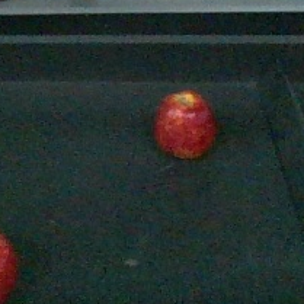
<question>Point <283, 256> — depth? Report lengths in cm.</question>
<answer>The depth is 64.5cm.</answer>
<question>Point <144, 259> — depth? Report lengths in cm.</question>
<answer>The depth is 63.8cm.</answer>
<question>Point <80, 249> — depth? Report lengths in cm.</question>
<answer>The depth is 64.6cm.</answer>
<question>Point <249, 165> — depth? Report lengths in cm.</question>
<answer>The depth is 77.3cm.</answer>
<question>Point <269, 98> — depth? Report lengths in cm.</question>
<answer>The depth is 86.4cm.</answer>
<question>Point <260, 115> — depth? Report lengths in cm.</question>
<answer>The depth is 86.4cm.</answer>
